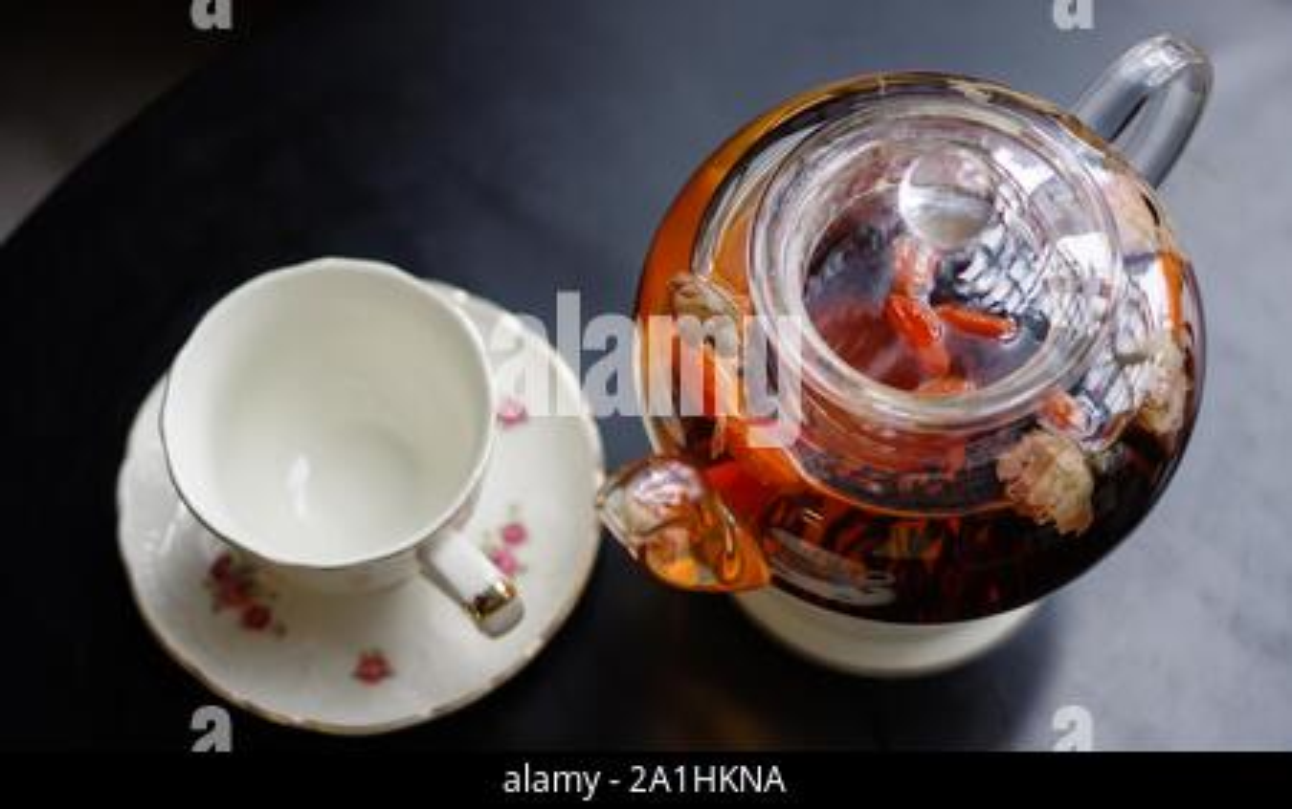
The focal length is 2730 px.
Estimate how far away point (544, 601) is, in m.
0.74
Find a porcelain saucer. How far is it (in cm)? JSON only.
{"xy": [394, 623], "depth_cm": 73.9}
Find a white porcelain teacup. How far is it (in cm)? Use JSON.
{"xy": [340, 431], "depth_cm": 75.4}
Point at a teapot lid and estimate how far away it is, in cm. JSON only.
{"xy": [937, 256], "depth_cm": 65.1}
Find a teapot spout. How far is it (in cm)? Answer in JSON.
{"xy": [681, 529], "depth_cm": 65.9}
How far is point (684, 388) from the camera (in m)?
0.67
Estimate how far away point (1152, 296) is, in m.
0.66
